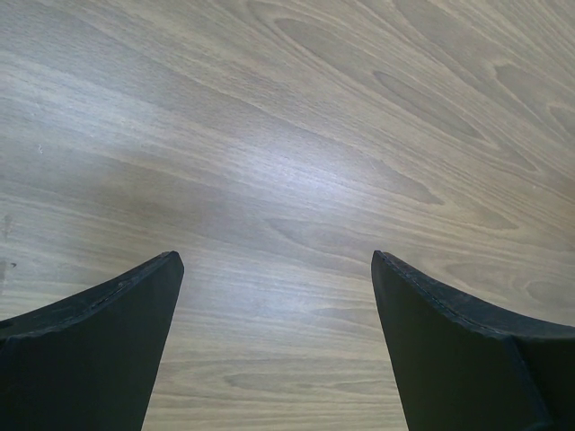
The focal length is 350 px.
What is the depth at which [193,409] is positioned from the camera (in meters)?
0.281

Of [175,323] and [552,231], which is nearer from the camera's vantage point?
[175,323]

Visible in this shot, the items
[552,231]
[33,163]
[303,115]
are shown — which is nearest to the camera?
[33,163]

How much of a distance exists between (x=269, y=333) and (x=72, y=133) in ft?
0.681

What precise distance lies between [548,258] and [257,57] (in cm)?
44.9

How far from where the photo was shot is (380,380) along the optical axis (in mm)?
364

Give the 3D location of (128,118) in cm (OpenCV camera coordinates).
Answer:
(-10.6, -6.7, 22.8)

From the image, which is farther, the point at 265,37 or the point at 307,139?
the point at 307,139

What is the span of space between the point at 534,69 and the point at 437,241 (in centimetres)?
22.3

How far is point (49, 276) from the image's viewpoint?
0.734 ft

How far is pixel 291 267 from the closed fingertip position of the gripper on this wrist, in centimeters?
15.0

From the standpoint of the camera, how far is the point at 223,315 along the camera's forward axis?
0.279 m

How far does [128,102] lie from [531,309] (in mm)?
522

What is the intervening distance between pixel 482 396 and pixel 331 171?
0.793 feet

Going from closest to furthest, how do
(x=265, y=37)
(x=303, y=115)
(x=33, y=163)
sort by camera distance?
(x=33, y=163) < (x=265, y=37) < (x=303, y=115)

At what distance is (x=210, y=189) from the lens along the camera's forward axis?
0.258 metres

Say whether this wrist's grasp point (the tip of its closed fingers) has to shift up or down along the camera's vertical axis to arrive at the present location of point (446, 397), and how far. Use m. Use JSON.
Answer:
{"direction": "down", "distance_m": 0.026}

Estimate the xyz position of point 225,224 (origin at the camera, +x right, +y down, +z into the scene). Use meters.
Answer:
(-0.049, 0.003, 0.267)

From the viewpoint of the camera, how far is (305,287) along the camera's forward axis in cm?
30.7

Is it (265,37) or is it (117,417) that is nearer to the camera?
(117,417)

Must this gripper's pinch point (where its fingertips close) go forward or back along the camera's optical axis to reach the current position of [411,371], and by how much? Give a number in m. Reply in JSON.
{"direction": "back", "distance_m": 0.044}

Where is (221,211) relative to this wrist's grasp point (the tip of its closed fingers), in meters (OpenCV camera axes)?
(-0.046, -0.023, 0.115)

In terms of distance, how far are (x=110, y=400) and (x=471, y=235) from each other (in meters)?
0.386

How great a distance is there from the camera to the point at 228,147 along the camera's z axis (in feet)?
0.848

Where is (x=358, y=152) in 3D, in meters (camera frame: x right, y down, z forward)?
(0.060, -0.060, 0.306)

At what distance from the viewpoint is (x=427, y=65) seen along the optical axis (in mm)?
322

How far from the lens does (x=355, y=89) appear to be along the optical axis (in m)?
0.295
